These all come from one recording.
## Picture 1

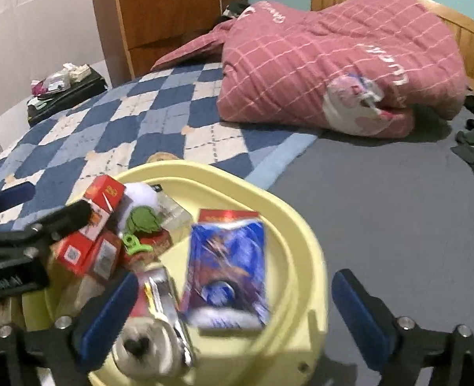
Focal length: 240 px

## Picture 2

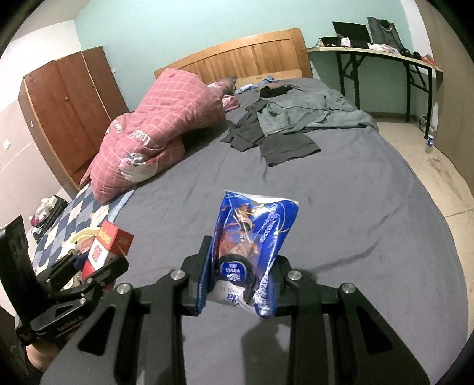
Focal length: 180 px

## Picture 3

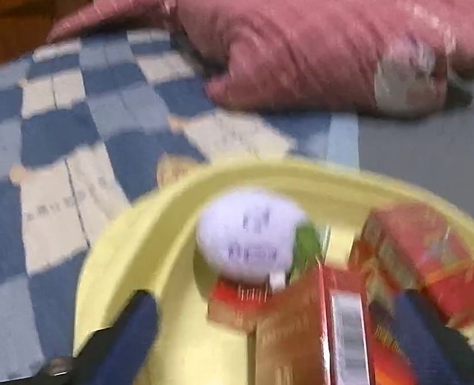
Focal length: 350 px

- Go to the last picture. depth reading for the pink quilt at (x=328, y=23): 37cm
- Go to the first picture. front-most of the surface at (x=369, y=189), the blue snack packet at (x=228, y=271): The blue snack packet at (x=228, y=271)
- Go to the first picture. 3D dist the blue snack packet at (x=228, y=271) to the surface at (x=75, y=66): 153cm
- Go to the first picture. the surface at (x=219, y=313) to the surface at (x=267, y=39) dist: 39cm
